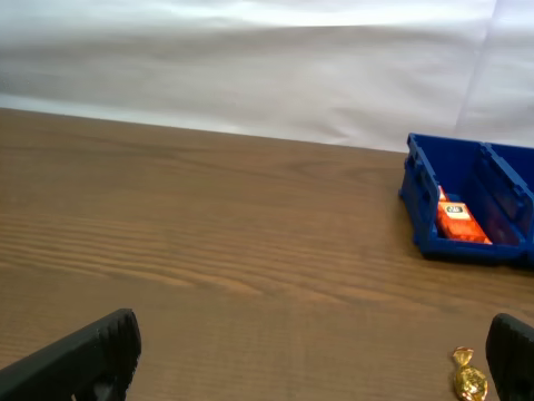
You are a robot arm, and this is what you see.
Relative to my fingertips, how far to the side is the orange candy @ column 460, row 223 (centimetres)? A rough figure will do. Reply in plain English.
The lateral shift required before the jaws line up with the orange candy @ column 460, row 223 is 15 cm right.
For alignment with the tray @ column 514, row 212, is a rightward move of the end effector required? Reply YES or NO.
YES
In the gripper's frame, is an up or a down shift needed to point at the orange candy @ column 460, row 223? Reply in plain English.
For pointing at the orange candy @ column 460, row 223, the required vertical shift in gripper coordinates is down.
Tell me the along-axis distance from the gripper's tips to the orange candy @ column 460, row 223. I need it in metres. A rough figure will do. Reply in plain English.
The axial distance from the jaws to the orange candy @ column 460, row 223 is 0.27 m.
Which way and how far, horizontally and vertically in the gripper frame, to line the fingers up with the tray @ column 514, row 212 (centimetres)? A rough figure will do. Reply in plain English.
The sideways and vertical offset from the gripper's axis to the tray @ column 514, row 212 is 20 cm right and 10 cm down.
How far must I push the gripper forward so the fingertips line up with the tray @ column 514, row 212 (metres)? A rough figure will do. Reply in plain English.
The approach-axis offset between the TCP and the tray @ column 514, row 212 is 0.27 m.
